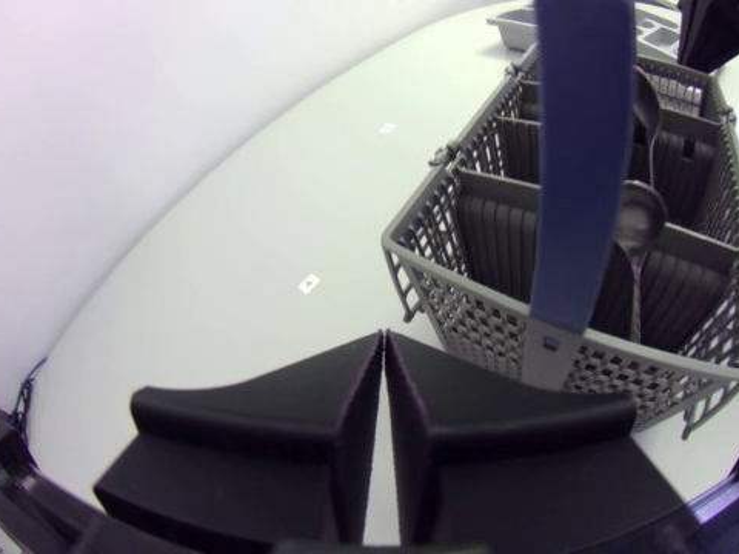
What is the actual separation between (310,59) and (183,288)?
1.568ft

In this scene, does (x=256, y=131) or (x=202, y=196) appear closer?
(x=202, y=196)

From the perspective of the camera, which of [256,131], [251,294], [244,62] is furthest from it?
[256,131]

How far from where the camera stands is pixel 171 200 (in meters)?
0.53

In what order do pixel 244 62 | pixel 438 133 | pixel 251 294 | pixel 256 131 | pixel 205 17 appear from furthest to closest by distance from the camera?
pixel 256 131 > pixel 244 62 > pixel 205 17 > pixel 438 133 > pixel 251 294

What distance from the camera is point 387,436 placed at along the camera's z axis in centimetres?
20.5

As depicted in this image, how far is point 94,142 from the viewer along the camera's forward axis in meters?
0.39

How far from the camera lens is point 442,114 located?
39.1 cm

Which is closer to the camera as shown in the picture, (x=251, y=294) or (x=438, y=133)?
(x=251, y=294)

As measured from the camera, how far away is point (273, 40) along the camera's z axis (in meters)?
0.50

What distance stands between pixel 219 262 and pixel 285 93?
378 millimetres

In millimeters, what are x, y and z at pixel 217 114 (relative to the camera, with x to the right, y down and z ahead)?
(-264, -273, 512)

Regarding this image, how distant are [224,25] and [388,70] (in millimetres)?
302

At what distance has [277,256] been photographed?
0.34m

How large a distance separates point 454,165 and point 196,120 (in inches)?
20.09

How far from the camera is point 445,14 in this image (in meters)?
0.69

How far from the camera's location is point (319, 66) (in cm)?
58.3

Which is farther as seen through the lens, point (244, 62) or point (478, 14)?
point (478, 14)

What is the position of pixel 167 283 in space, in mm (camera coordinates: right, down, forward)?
(-259, 13, 394)

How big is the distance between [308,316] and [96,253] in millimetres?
468

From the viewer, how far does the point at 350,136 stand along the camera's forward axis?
431mm

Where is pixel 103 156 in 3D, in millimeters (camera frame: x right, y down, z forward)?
(-427, -181, 412)

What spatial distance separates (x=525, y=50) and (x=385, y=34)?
34.4 cm
